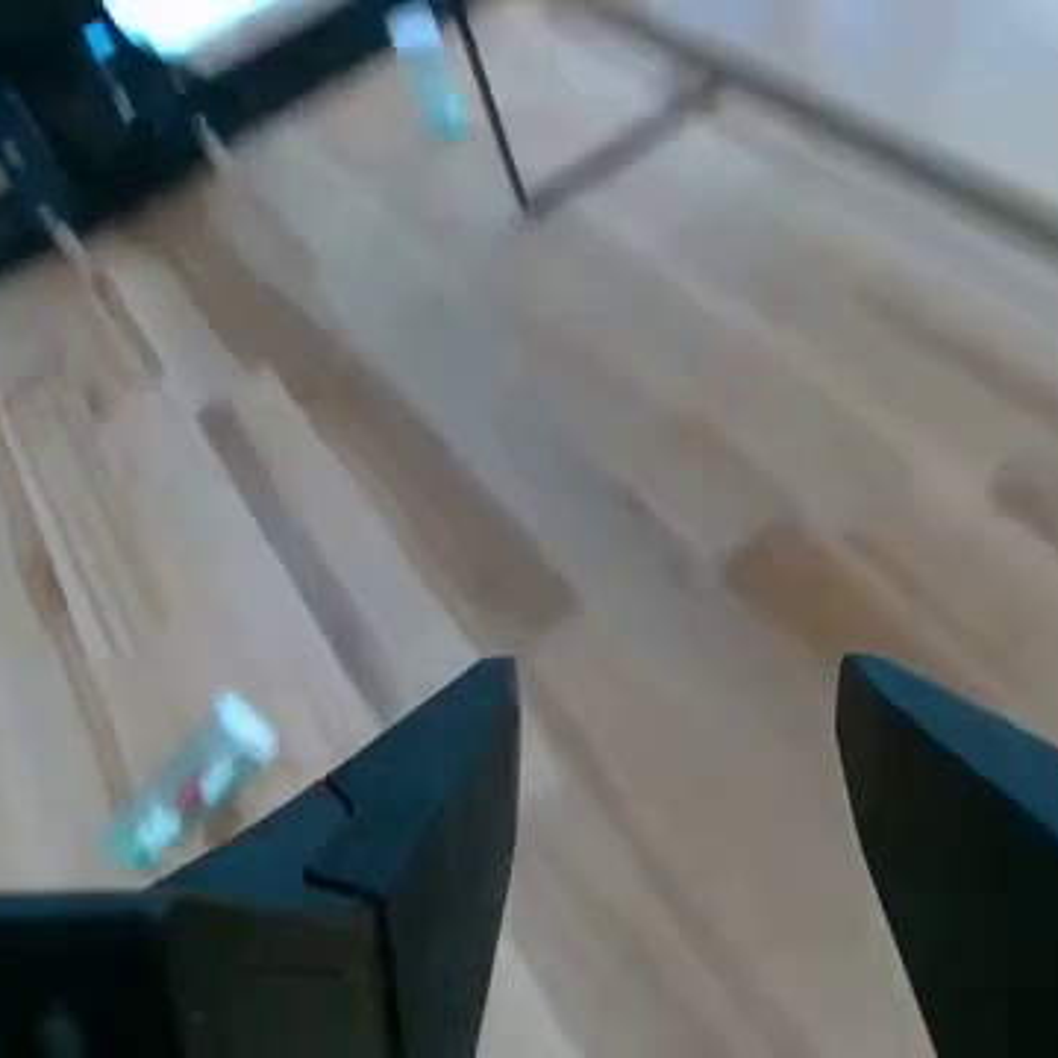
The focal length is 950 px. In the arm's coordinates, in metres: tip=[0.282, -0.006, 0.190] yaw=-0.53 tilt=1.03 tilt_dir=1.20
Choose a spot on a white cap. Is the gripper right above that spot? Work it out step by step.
White cap: at (248, 730)
Where the gripper would land: (824, 1018)
Offset right in the picture ~ -0.187 m
Offset up in the picture ~ 0.096 m
Picture right, in the arm's axes = (cos(yaw), sin(yaw)) = (cos(-0.53), sin(-0.53)) = (0.863, -0.506)
Picture up, in the arm's axes = (-sin(yaw), cos(yaw)) = (0.506, 0.863)
Move = offset right * picture right + offset up * picture up = -0.187 * (0.863, -0.506) + 0.096 * (0.506, 0.863) = (-0.113, 0.177) m
Goal = tip + move = (0.282, -0.006) + (-0.113, 0.177) = (0.169, 0.171) m
Distance to move = sqrt((-0.113)**2 + 0.177**2) = 0.210 m
Lined up (within 0.02 m)? 0.210 >= 0.02, so no
